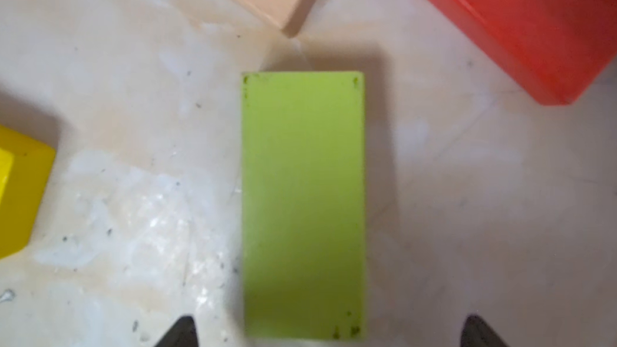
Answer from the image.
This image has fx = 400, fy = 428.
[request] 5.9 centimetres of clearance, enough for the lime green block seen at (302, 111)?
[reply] yep
